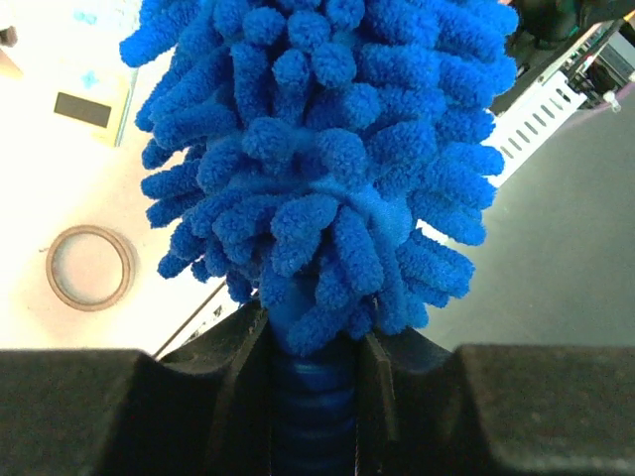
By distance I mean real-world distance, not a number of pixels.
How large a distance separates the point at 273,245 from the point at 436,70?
0.056 meters

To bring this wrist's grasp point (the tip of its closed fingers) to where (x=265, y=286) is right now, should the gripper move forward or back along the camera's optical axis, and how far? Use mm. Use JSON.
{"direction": "back", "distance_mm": 49}

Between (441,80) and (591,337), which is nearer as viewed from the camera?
(441,80)

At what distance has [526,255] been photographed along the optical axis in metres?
0.390

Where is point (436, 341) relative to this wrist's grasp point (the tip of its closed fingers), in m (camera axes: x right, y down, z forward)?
(0.123, 0.089, 0.249)

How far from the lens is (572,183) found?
0.383 m

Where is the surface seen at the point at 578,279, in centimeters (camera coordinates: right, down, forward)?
(26.2, 4.2, 38.7)

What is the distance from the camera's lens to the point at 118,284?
41.7cm

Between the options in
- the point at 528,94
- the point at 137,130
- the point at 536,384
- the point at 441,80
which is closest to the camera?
the point at 536,384

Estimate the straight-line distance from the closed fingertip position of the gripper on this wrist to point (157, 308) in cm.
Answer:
32.3

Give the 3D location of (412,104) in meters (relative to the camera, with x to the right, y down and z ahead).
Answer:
(0.022, -0.030, 0.089)

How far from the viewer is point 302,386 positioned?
0.321ft

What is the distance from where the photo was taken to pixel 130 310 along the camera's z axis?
0.419m

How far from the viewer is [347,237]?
9.0cm

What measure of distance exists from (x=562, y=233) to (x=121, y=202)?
455mm

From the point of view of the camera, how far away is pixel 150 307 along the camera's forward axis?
0.418 meters

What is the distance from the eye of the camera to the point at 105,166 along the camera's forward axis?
41.0cm

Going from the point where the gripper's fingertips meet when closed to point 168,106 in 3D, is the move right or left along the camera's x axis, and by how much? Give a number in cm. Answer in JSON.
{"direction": "left", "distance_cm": 3.7}

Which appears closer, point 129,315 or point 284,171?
point 284,171

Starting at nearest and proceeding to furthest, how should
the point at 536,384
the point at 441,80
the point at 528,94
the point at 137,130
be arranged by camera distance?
the point at 536,384, the point at 441,80, the point at 528,94, the point at 137,130

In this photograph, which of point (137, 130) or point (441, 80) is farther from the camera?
point (137, 130)

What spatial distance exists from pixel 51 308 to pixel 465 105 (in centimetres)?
47.9

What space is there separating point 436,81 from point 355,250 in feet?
0.141

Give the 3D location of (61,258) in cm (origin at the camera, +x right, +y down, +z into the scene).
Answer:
(-27.8, 2.2, 41.8)

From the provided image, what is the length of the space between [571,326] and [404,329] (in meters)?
0.383

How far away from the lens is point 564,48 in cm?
37.2

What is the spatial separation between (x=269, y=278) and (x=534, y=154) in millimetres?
375
